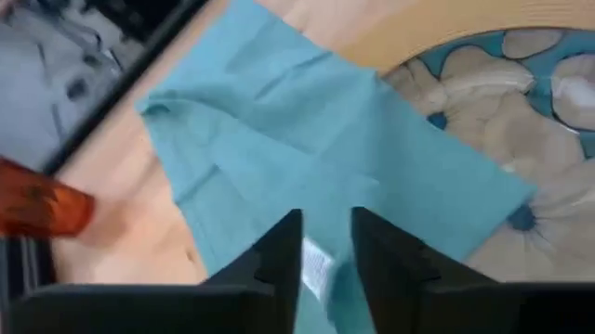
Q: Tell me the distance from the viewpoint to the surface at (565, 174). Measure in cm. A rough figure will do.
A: 18 cm.
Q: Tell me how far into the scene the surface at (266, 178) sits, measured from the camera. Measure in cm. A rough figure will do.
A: 28 cm.
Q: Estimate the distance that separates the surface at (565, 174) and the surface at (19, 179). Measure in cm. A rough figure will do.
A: 50 cm.
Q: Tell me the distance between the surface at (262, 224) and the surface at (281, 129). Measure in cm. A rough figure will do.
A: 9 cm.
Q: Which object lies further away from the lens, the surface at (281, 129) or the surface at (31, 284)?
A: The surface at (31, 284).
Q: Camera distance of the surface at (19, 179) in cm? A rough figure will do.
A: 33 cm.
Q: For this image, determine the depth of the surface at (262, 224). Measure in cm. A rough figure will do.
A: 27 cm.
